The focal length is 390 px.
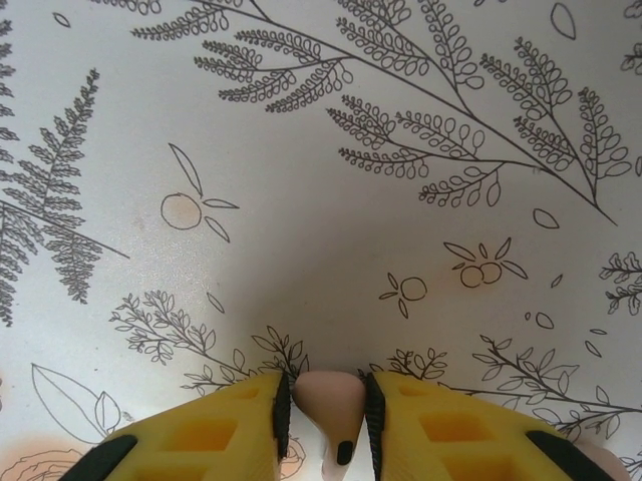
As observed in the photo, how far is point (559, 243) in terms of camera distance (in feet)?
0.27

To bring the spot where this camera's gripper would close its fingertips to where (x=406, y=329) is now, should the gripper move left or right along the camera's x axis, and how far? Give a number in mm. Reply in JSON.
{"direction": "right", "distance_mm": 17}

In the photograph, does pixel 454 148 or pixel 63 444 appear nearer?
pixel 454 148

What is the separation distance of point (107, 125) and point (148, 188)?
14 mm

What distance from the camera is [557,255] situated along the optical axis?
0.271 ft

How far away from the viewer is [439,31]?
0.233 ft

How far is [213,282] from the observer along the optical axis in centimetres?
8.6

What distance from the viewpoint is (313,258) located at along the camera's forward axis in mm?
84

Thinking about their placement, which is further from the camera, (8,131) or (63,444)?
(63,444)

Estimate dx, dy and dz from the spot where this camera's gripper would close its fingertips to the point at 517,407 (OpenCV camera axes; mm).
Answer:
(45, 5, 0)

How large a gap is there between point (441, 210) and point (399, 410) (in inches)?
1.56

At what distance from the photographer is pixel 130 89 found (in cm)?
7.5

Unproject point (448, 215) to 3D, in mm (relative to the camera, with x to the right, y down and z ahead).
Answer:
(26, -5, 81)

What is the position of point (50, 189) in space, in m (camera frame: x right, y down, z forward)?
(-0.057, -0.010, 0.081)

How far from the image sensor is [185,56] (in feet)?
0.24

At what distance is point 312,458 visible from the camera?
9.9 cm

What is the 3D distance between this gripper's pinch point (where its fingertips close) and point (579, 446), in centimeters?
6.3

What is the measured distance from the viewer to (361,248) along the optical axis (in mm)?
83

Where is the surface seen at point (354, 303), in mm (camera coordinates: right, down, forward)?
(7, 14, 87)

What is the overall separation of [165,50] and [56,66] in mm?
21

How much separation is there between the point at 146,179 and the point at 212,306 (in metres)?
0.03

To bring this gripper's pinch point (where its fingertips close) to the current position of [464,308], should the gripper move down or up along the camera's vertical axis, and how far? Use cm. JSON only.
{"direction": "up", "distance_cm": 2.1}

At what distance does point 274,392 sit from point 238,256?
0.03 m

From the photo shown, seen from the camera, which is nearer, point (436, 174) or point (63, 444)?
point (436, 174)

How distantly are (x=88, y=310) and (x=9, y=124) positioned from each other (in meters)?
0.04
